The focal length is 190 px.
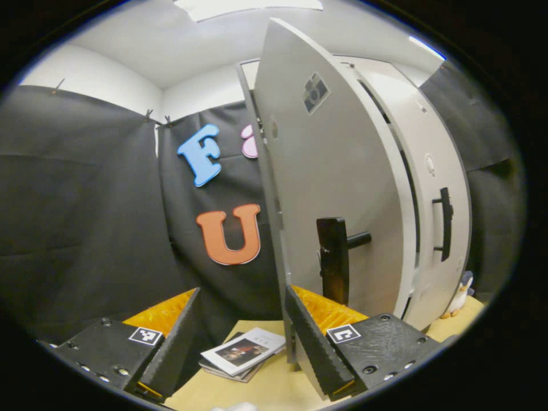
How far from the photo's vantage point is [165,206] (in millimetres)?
845

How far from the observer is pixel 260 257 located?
85.1cm

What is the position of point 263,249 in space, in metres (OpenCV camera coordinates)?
(-0.047, 0.241, 0.853)

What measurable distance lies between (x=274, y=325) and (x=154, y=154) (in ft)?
3.984

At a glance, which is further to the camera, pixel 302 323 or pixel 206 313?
pixel 206 313

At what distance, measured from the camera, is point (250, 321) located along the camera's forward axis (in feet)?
2.672

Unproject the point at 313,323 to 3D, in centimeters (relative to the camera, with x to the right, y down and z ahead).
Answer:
(2.6, 7.6, 8.3)

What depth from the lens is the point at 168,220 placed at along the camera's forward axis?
0.848 m

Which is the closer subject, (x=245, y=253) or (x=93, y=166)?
(x=93, y=166)

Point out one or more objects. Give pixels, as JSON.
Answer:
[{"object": "penguin toy", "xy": [460, 293]}]

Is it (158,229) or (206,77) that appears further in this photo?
(206,77)

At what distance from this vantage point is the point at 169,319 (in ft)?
0.246

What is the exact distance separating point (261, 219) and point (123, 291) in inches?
29.03

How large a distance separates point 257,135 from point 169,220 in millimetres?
771

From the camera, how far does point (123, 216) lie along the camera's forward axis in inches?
22.42

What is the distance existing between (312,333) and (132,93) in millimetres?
1784

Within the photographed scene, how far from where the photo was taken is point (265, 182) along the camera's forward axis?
1.089 feet

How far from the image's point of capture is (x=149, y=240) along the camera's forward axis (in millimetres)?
686
